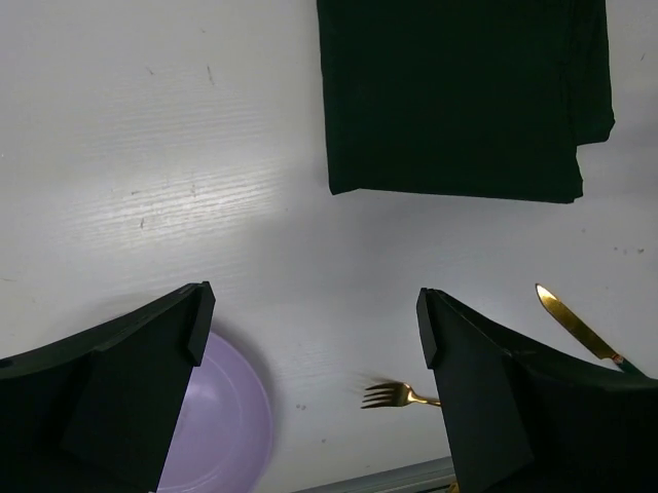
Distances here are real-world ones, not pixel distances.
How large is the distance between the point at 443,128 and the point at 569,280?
190 mm

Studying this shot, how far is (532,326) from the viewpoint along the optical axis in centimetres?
37.8

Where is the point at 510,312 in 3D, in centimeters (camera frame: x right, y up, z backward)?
(16.9, -5.8, -37.5)

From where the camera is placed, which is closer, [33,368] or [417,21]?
[33,368]

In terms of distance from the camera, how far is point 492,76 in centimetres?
32.8

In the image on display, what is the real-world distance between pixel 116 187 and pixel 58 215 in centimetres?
5.2

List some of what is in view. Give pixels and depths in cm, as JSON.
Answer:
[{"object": "mat", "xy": [463, 98], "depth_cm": 32.9}]

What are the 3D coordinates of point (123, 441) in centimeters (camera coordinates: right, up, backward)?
(-4.8, -4.5, -9.4)

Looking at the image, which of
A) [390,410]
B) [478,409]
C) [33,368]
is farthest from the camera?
[390,410]

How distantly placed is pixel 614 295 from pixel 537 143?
0.178 meters

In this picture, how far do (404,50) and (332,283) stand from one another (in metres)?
0.199

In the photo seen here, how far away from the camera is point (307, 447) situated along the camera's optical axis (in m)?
0.373

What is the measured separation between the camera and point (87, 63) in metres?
0.307

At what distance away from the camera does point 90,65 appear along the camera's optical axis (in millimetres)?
308

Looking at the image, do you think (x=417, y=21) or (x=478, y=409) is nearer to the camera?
(x=478, y=409)

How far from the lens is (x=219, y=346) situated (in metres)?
0.344

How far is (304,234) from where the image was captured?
34.4cm

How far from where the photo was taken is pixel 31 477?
0.069 metres
